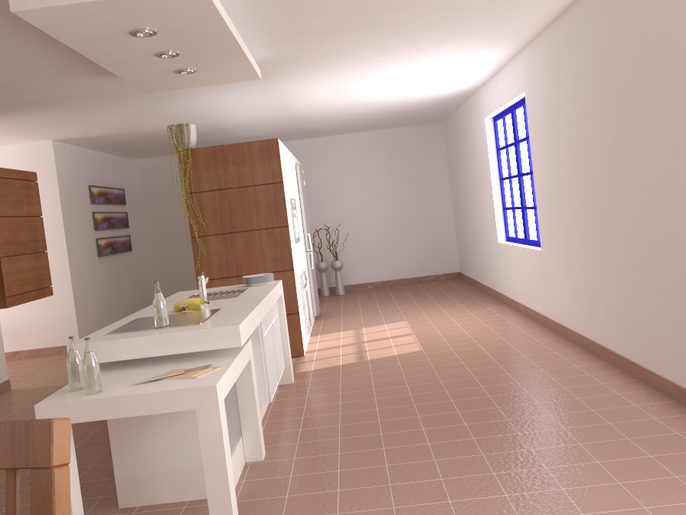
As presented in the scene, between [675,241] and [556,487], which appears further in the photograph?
[675,241]

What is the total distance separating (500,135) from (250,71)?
3.81 metres

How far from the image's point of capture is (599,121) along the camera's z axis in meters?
4.46

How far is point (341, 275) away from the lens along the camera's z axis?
1092cm

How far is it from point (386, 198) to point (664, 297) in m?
7.17

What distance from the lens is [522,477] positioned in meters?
3.05

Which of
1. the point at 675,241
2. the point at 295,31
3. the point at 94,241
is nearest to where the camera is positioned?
the point at 675,241

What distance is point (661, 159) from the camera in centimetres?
368

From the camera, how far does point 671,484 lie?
111 inches

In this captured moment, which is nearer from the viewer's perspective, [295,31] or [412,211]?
[295,31]

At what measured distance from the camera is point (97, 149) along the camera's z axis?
29.9ft

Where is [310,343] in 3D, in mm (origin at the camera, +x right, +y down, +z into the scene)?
(-327, 862, 6813)

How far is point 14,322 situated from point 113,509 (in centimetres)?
551

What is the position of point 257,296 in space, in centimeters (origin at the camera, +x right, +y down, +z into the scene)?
(-55, 25, 433)

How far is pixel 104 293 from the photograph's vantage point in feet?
29.3

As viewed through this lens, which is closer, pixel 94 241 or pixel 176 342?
pixel 176 342

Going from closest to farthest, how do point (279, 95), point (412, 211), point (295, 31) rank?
point (295, 31), point (279, 95), point (412, 211)

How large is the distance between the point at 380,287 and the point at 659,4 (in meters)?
7.69

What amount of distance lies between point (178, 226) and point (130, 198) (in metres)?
0.86

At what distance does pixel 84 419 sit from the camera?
271cm

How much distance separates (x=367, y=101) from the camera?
7799 mm

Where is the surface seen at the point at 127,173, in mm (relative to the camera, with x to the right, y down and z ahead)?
(-3349, -1303, 10470)

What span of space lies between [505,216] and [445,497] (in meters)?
5.29
